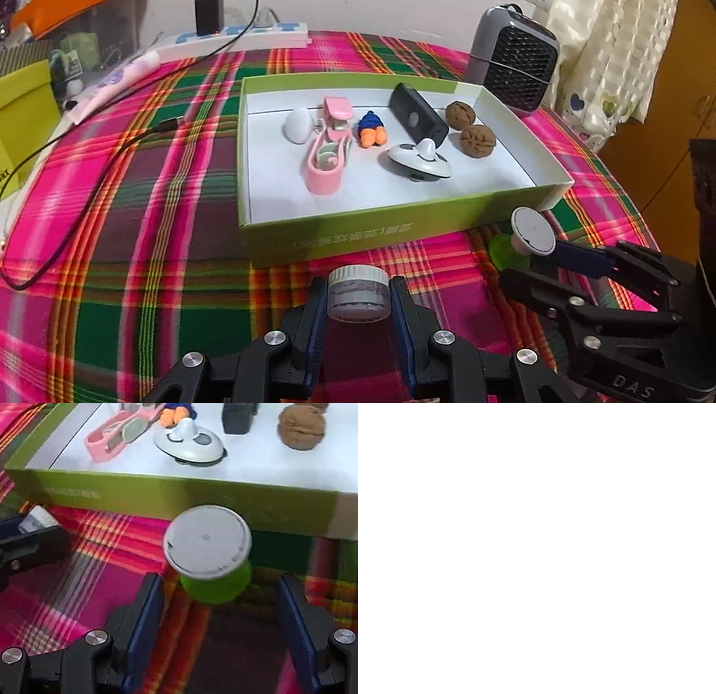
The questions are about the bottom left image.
Q1. how far between the white round gadget seen at (188, 446) and the black box seen at (241, 403)
Use inches. Digits only.
A1. 1.8

Q2. how far between the surface at (315, 642) and the surface at (313, 565)
Use inches. Digits only.
A2. 2.5

Q3. how far between the surface at (251, 527) and the surface at (82, 530)
Use inches. Digits only.
A3. 3.9

Q4. how far between the surface at (294, 628) and the surface at (178, 635)
Use inches. Digits only.
A4. 2.2

Q5. Which of these is closer to the viewer: the surface at (82, 530) or the surface at (313, 565)?
A5. surface at (313, 565)

Q6. Which one is less deep in the scene, the white round gadget seen at (188, 446) or the surface at (308, 570)?
A6. surface at (308, 570)

Q7. Would you say the black box seen at (241, 403) lies more than 9.1 inches from where the camera is?
A7. Nope.

Q8. Determine whether the surface at (251, 527) is located at a distance greater than 13 inches from the camera.
A8. Nope.

